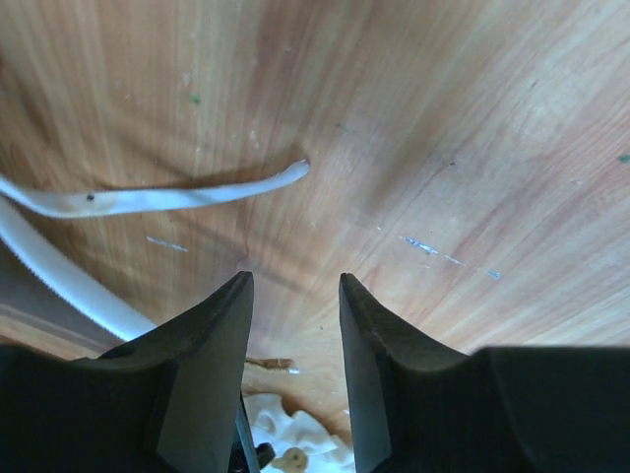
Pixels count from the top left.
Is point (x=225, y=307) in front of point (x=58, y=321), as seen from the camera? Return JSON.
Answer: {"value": true}
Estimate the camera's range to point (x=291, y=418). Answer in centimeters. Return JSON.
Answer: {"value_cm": 37.8}
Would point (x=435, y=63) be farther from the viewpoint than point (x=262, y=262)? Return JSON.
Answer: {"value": false}
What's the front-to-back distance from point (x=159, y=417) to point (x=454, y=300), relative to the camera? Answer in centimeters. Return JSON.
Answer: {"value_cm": 11.7}
